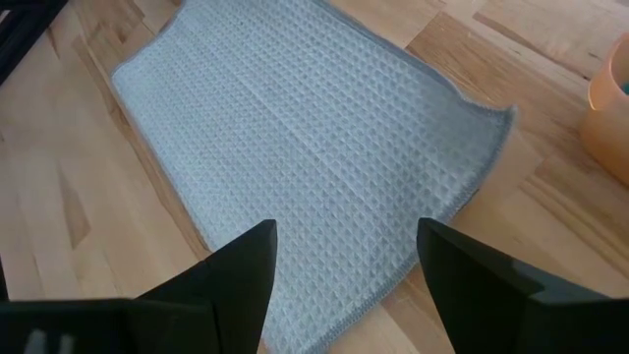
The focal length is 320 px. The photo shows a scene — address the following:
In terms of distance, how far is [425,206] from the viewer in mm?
197

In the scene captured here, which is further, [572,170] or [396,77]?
[396,77]

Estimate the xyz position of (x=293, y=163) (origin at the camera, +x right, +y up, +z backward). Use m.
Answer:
(-0.020, 0.011, -0.241)

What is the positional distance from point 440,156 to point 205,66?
0.234m

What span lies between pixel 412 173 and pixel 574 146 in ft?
0.288

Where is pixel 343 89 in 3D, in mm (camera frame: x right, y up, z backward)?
(17, 66, -240)

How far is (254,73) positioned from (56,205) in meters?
0.269

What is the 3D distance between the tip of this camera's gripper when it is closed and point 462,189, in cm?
11.1

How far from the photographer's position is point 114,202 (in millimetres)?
310

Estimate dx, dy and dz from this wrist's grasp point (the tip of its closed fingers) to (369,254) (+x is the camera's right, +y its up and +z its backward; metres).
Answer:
(0.020, -0.030, -0.094)

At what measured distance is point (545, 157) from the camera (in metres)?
0.178

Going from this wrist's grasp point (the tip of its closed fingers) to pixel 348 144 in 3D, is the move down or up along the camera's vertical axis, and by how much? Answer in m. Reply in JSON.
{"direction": "up", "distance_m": 0.043}

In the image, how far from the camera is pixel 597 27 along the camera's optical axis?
7.25 inches

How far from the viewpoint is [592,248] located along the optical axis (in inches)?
6.32

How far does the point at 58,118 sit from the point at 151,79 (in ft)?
0.516

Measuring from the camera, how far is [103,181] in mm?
325

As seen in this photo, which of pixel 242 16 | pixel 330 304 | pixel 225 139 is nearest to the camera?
pixel 330 304

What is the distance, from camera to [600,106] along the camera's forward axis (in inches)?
5.09

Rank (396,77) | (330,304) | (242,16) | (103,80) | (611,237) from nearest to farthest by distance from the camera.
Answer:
(611,237), (330,304), (396,77), (242,16), (103,80)

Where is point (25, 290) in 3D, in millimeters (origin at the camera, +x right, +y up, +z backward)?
(-309, -117, -331)

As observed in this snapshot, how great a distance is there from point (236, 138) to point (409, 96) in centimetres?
14.3

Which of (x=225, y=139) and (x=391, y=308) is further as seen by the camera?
(x=225, y=139)

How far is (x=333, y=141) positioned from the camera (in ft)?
0.764

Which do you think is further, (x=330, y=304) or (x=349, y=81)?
(x=349, y=81)

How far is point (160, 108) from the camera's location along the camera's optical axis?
0.317 meters

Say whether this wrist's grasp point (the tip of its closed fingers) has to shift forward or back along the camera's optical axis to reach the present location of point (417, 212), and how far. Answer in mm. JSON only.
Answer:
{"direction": "forward", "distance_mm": 89}

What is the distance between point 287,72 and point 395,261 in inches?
6.77
